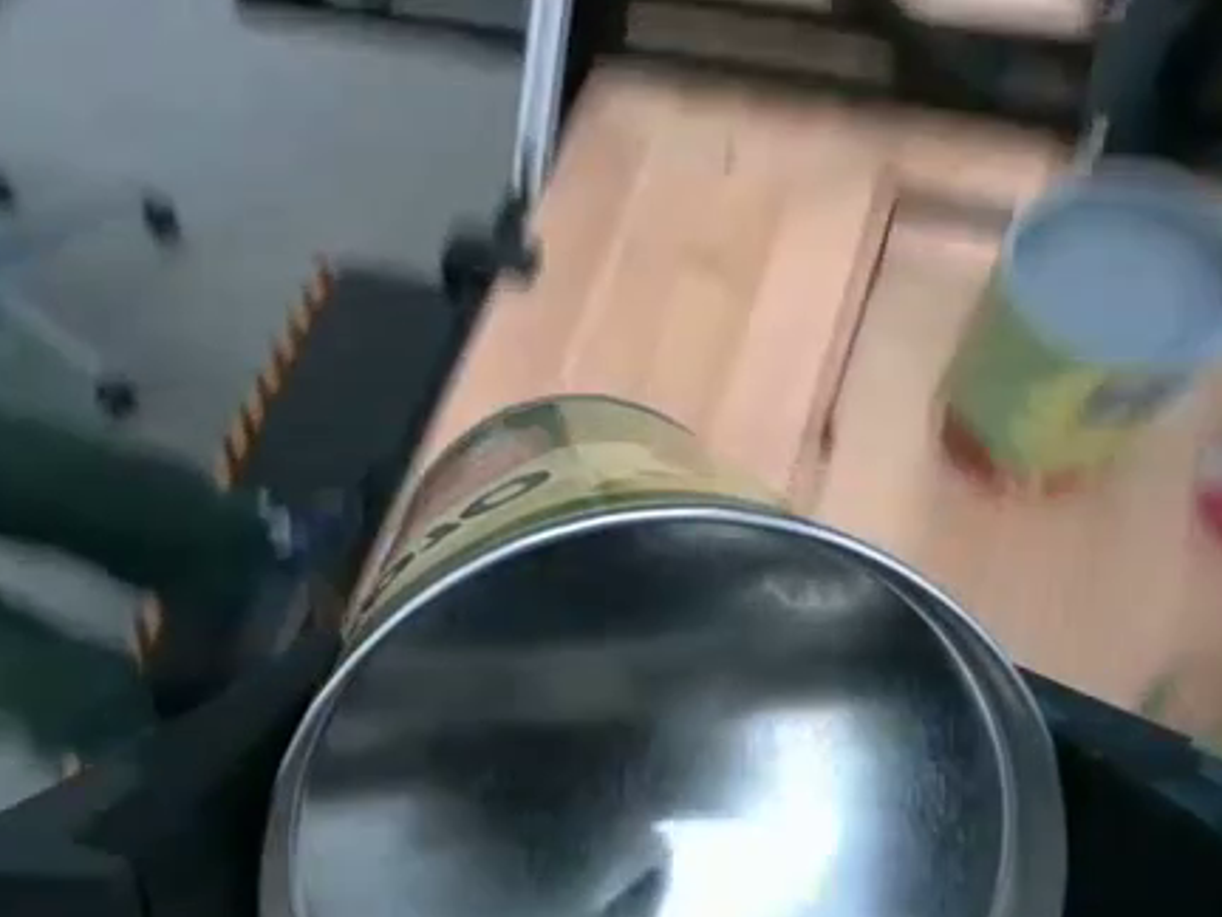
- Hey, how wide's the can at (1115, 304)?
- 2.5 inches
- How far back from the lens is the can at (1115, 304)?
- 9.6 inches
